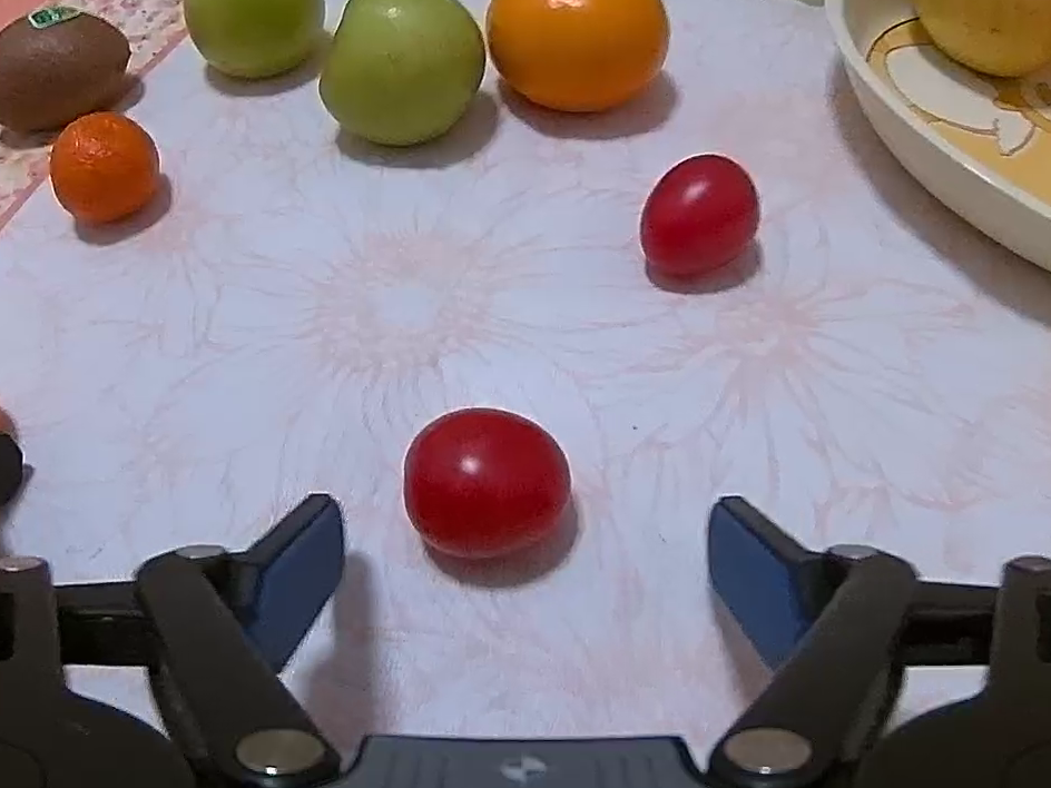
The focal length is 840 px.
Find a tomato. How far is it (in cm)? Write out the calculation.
Pixel: (488, 482)
Edges: (403, 486), (571, 486)
Size in the image = 571 - 403 = 168 px
Physical size: about 3.3 cm
Depth = focal length * physical size / size in the image = 840 * 3.3 / 168 = 16.5 cm
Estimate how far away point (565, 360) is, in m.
0.202
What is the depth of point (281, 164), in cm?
25.8
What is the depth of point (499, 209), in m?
0.238
